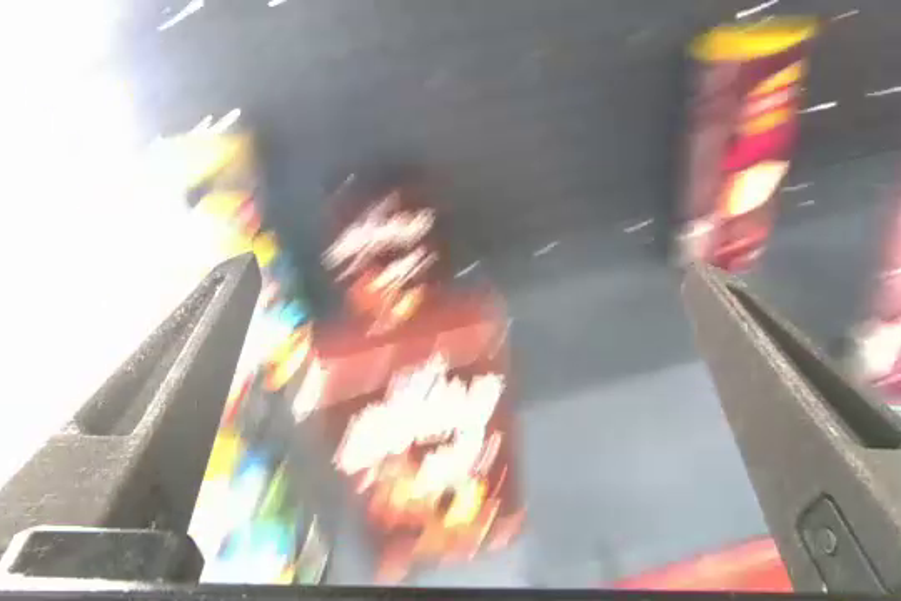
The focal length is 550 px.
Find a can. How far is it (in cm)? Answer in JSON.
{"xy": [751, 57], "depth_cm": 39.2}
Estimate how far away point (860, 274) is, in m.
0.478
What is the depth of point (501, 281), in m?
0.534
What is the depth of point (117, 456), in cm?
6.9
